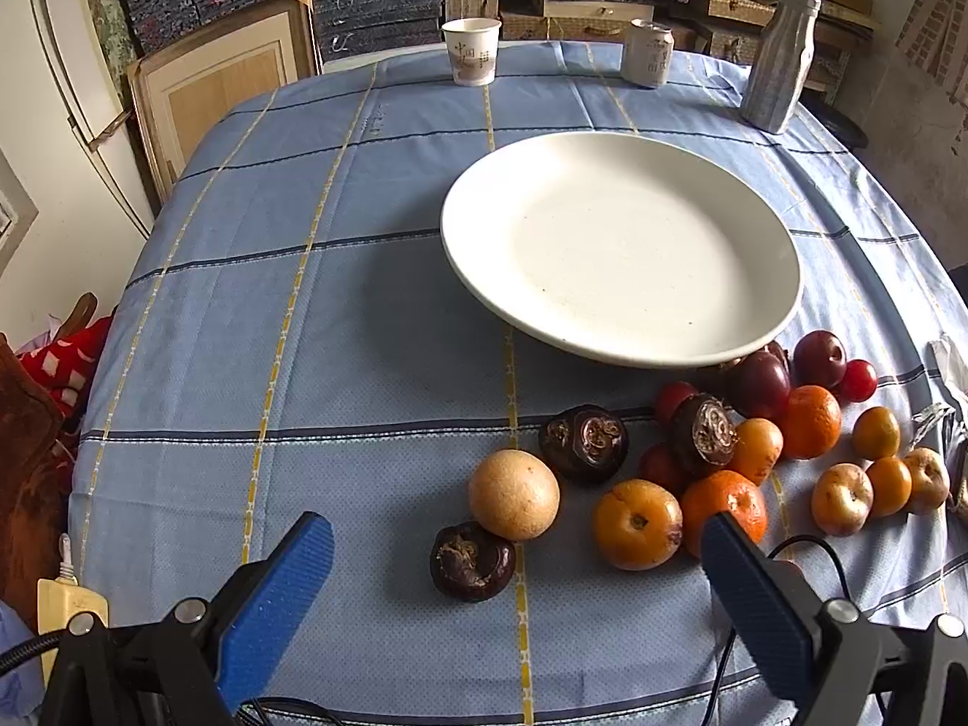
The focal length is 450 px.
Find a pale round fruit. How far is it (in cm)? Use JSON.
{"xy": [513, 493], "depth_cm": 19.9}
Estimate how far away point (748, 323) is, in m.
0.257
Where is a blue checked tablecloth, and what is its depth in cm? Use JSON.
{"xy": [348, 320], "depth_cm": 28.9}
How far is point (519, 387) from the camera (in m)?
0.266
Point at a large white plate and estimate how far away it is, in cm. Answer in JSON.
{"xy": [778, 233], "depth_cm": 28.4}
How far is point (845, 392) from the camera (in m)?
0.255
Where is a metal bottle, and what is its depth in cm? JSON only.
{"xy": [780, 61], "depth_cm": 36.2}
